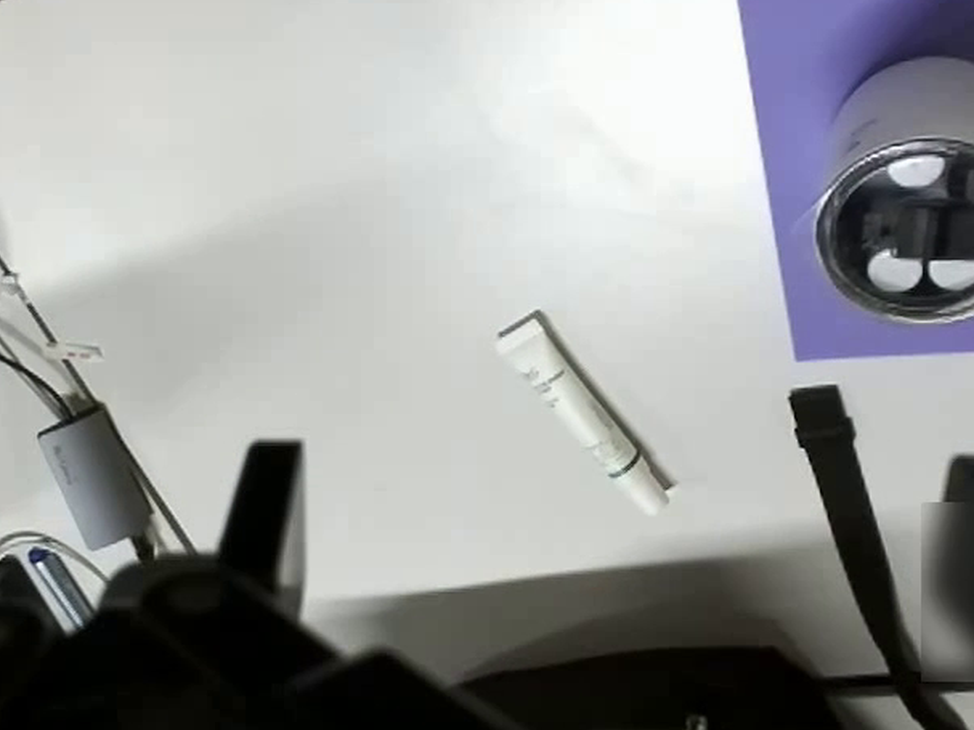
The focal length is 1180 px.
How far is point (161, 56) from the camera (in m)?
0.68
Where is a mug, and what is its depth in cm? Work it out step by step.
Location: (931, 210)
Edges: (901, 319), (968, 63)
Size in pixels = sqrt((968 - 901)^2 + (319 - 63)^2) = 265 px
Real size: about 11.5 cm
Depth = focal length * real size / size in pixels = 1180 * 11.5 / 265 = 51.2 cm
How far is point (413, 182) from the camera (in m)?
0.67
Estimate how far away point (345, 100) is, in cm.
65.5
